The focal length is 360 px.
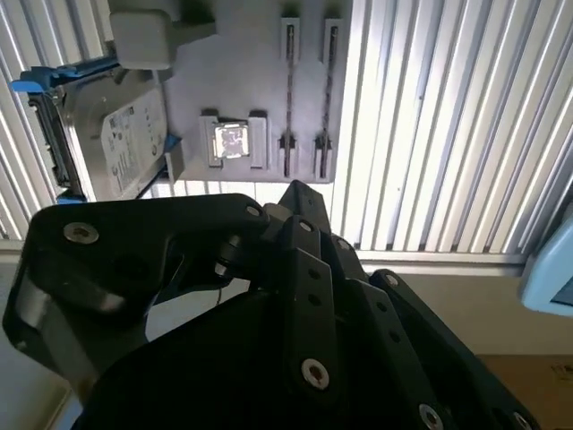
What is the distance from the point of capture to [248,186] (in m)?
0.391

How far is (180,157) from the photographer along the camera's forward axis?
358 mm

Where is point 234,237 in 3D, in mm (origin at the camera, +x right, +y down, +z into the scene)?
(-15, 7, 105)

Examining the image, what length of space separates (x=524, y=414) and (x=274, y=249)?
7.4cm

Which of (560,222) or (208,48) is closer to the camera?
(208,48)

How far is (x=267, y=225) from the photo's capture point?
11.2 cm

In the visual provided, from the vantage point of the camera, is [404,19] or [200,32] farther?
[404,19]

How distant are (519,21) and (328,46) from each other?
0.558 feet

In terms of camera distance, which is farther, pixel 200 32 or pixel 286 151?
pixel 286 151

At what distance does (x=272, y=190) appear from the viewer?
39.3 centimetres

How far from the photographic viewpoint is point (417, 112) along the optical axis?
13.64 inches

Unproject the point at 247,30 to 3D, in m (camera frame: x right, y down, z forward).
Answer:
(-0.033, -0.159, 0.304)

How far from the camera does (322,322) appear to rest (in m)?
0.077

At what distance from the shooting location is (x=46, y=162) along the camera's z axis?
383mm

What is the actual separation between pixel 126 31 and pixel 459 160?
329mm

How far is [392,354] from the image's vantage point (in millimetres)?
75

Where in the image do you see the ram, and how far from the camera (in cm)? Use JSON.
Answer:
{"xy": [289, 90], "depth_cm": 33.0}

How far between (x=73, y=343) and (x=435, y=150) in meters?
0.371
